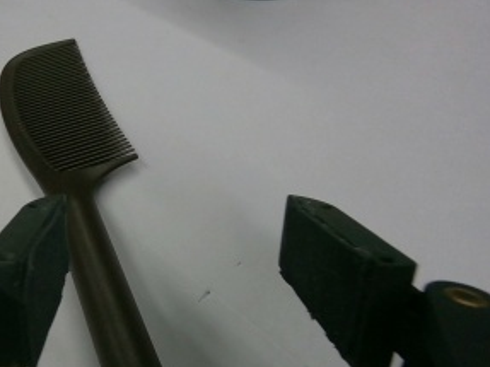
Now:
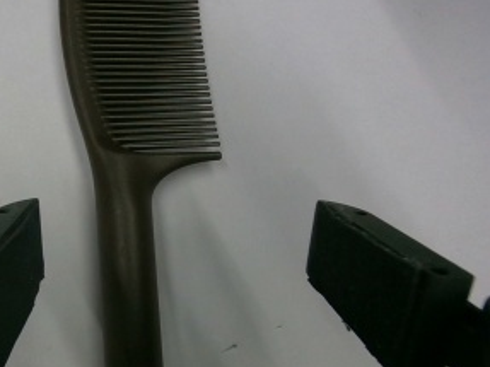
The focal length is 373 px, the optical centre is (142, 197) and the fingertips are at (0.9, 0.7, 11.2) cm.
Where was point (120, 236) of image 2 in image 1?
[73, 232]
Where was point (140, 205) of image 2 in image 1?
[86, 205]
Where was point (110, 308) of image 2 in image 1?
[81, 289]
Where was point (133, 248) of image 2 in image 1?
[86, 238]
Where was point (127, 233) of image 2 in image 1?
[78, 228]
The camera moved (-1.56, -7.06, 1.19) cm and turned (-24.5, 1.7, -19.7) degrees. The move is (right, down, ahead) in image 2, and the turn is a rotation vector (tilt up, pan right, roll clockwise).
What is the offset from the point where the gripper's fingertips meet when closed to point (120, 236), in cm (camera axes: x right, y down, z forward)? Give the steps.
Match in image 1: (73, 232)
Lens distortion: small
Corrected for the turn = (73, 232) rotated by (24.5, -1.7, 19.7) degrees = (77, 40)
Disparity in y = 40 - 236 = -196 px
Pixels from centre = 40 - 197 = -157 px
Depth = (focal length * move down - pixels from centre * move ahead) / disparity = (373 * (-7.06) - (-157) * 1.19) / (-196) = (-2633.38 - (-186.83)) / (-196) = -2446.55 / (-196) = 12.5 cm
Right of the camera = (x - centre x) * depth / focal length = (120 - 142) * 12.5 / 373 = -0.7 cm
Down from the camera = (y - centre y) * depth / focal length = (236 - 197) * 12.5 / 373 = 1.3 cm
From the fingertips = (right, down, depth) - fingertips = (-0.7, 1.3, 12.5) - (0.9, 0.7, 11.2) = (-1.6, 0.6, 1.3) cm
Between the fingers? maybe
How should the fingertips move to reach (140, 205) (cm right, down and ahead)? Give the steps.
Match in image 1: (86, 205)
Lens distortion: small
Corrected for the turn = (86, 205) rotated by (24.5, -1.7, 19.7) degrees = (99, 15)
Disparity in y = 15 - 205 = -190 px
Pixels from centre = 15 - 197 = -182 px
Depth = (focal length * move down - pixels from centre * move ahead) / disparity = (373 * (-7.06) - (-182) * 1.19) / (-190) = (-2633.38 - (-216.58)) / (-190) = -2416.8 / (-190) = 12.7 cm
Right of the camera = (x - centre x) * depth / focal length = (140 - 142) * 12.7 / 373 = -0.1 cm
Down from the camera = (y - centre y) * depth / focal length = (205 - 197) * 12.7 / 373 = 0.3 cm
From the fingertips = (right, down, depth) - fingertips = (-0.1, 0.3, 12.7) - (0.9, 0.7, 11.2) = (-1.0, -0.4, 1.5) cm
Between the fingers? no
